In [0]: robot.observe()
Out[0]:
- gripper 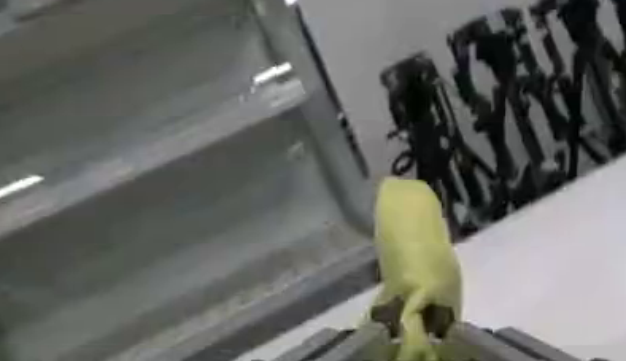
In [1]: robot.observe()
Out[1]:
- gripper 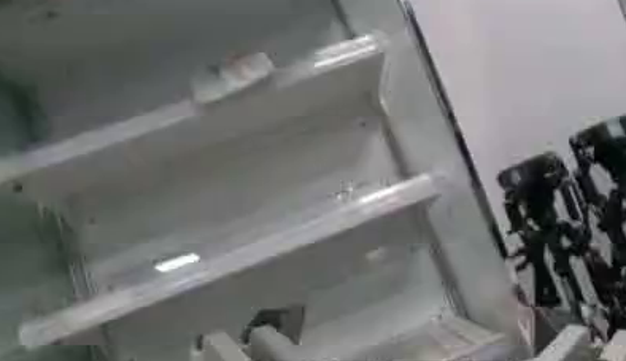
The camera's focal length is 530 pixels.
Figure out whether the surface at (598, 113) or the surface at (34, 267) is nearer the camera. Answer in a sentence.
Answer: The surface at (34, 267) is nearer.
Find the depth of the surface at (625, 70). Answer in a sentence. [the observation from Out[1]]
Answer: It's about 5.8ft away.
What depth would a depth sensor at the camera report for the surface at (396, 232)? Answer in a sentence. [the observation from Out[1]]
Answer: That's 4.7ft.
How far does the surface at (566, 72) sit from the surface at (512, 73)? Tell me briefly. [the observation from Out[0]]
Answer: Somewhere around 0.9ft.
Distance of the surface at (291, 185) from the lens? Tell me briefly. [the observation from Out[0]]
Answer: Looks like 4.7ft.
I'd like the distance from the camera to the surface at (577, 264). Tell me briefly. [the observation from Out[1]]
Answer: 3.8ft, roughly.
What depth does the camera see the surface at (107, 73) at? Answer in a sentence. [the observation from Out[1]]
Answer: It's 5.1ft away.
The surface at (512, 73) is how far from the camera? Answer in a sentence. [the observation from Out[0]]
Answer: The camera is 4.3ft from the surface at (512, 73).
